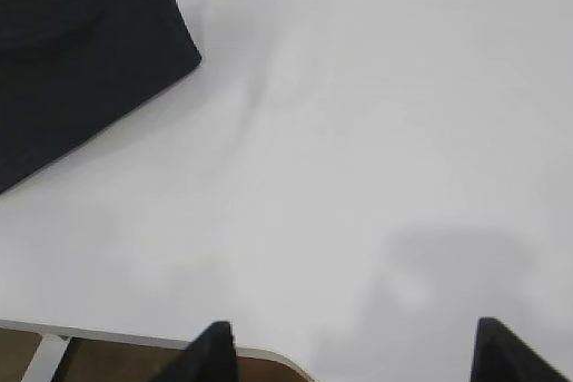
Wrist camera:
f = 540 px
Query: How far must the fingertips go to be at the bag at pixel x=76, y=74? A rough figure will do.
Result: 42 cm.
